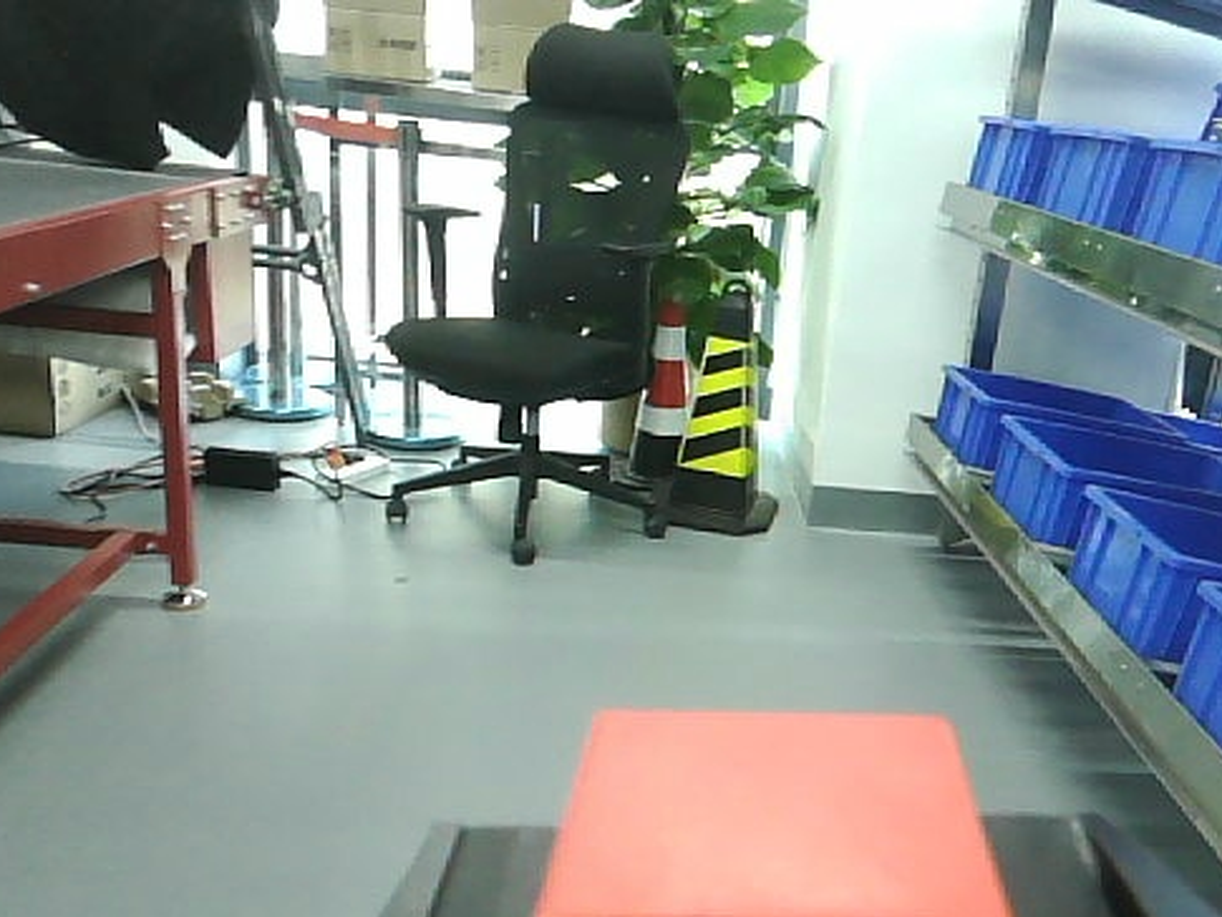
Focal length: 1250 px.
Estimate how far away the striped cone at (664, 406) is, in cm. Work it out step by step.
Actual span: about 50.2 cm
Edge pixels: (650, 476), (685, 308)
Apparent span = sqrt((685 - 650)^2 + (476 - 308)^2) = 172 px
Distance from the camera = focal length * actual span / apparent span = 1250 * 50.2 / 172 = 364.8 cm
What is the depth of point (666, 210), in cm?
330.5
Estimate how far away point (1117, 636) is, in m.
1.94
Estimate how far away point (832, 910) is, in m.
0.08
